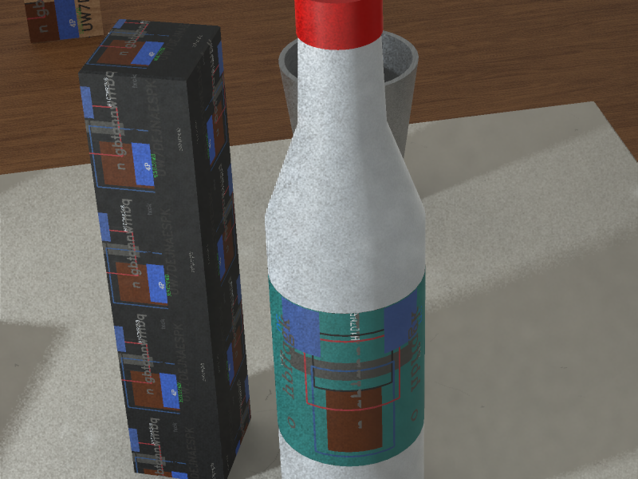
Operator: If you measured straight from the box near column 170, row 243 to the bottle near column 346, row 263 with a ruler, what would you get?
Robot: ~7.7 cm
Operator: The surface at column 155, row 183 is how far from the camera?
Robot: ~54.8 cm
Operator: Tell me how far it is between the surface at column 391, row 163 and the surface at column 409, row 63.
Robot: ~26.3 cm
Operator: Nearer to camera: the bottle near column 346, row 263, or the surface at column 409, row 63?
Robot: the bottle near column 346, row 263
